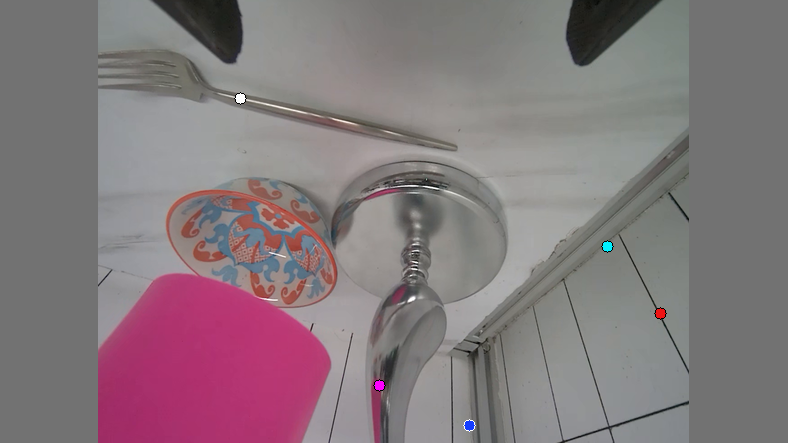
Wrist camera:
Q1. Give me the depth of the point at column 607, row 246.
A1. 30.5cm.

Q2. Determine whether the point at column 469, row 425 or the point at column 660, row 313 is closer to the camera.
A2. The point at column 660, row 313.

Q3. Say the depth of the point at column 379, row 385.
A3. 16.7cm.

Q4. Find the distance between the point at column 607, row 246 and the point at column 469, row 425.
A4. 28.7cm.

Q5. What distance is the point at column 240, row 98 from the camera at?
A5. 19.8cm.

